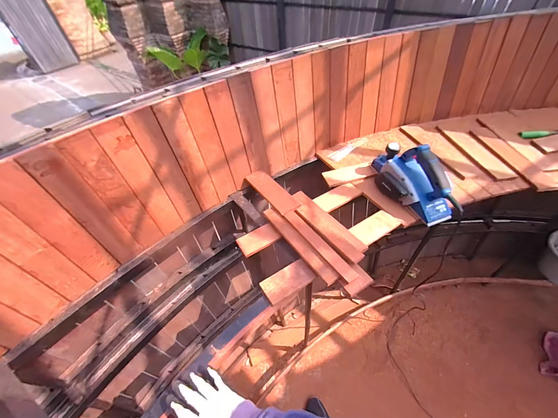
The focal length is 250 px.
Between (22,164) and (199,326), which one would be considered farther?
(199,326)

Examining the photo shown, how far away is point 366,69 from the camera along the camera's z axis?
830mm

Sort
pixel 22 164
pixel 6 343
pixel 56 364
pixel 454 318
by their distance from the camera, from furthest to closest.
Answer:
pixel 454 318
pixel 56 364
pixel 6 343
pixel 22 164

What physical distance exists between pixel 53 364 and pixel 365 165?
105.3 cm

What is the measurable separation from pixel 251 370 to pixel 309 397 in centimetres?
28.6

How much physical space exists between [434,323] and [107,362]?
4.598 feet

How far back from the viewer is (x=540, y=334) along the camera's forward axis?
4.047 feet

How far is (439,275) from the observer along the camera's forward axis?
148.9 cm

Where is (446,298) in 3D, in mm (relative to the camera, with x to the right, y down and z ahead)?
(895, 480, 1346)

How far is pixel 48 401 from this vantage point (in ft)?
2.198

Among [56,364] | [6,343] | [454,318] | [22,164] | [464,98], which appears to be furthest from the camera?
[454,318]

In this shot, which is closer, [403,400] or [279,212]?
[279,212]

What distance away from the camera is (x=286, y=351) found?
4.060ft

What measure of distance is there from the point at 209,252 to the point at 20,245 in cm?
49.9

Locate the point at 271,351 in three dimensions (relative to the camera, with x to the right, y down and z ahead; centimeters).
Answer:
(-3.8, 70.1, 123.5)

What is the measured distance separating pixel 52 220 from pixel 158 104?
1.105ft

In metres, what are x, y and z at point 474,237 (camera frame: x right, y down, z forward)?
(1.072, 0.157, 1.379)

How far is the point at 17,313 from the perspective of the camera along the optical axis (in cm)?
54.5

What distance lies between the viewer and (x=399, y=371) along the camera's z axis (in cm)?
115.7

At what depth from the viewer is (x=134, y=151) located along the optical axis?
589 mm

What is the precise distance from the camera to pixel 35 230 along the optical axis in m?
0.521

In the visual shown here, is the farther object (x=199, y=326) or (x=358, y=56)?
(x=199, y=326)

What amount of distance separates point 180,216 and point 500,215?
1.538 metres
